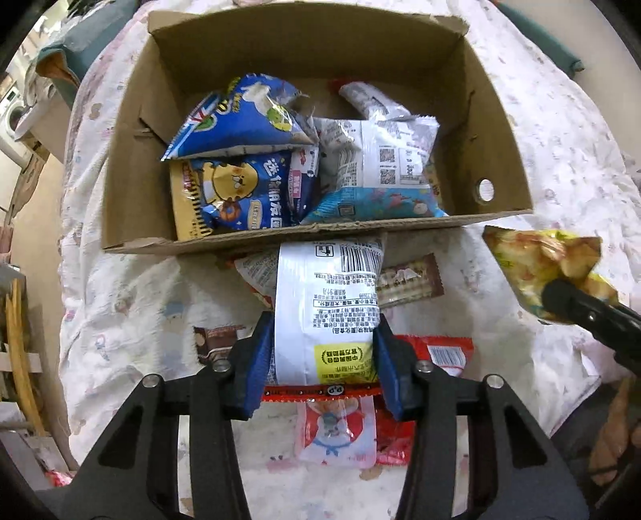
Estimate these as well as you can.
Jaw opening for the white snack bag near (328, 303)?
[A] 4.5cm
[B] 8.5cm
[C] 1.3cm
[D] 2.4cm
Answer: [A] 4.5cm
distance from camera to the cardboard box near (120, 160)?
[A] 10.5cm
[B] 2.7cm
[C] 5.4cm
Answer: [A] 10.5cm
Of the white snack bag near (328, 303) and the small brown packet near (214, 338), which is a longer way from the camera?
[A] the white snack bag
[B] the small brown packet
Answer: [B] the small brown packet
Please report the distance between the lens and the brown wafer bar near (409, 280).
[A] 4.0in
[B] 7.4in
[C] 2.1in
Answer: [B] 7.4in
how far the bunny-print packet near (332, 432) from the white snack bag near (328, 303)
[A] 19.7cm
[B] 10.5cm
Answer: [B] 10.5cm
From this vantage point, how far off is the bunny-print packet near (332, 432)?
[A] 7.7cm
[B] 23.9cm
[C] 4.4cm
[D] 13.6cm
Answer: [D] 13.6cm
